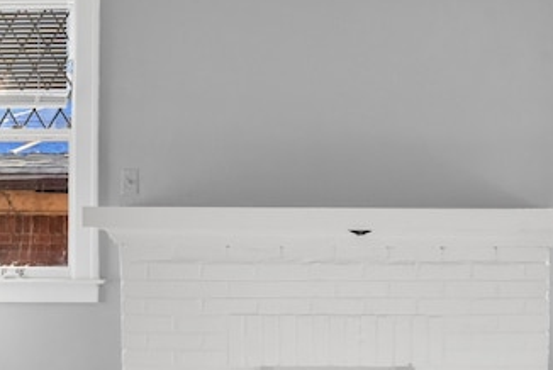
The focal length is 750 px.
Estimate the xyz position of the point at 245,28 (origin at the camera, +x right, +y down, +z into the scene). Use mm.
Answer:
(-134, -689, 3393)

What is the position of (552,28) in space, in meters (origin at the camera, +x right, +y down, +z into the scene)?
(1.21, -0.69, 3.28)

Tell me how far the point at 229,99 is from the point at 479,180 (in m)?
1.15

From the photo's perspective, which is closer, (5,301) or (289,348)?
(289,348)

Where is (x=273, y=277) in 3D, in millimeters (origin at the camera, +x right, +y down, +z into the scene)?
(-8, 356, 2893)

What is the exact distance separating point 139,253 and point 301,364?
0.76 metres

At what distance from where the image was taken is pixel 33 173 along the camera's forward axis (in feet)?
11.6

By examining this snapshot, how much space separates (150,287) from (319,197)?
84 centimetres

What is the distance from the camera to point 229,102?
3.37 metres

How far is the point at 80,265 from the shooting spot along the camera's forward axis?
3385mm

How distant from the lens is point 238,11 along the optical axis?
340 centimetres

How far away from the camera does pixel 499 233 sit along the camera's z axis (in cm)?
280

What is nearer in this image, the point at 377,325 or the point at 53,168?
the point at 377,325

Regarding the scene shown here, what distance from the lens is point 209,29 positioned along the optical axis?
11.2 feet

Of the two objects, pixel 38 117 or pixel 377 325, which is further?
pixel 38 117

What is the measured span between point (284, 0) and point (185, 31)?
0.45 metres

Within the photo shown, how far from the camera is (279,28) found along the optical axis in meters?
3.38

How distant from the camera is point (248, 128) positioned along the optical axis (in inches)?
132

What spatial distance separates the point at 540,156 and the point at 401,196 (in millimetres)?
637

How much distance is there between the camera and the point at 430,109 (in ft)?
10.8

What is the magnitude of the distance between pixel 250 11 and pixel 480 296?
1.59m
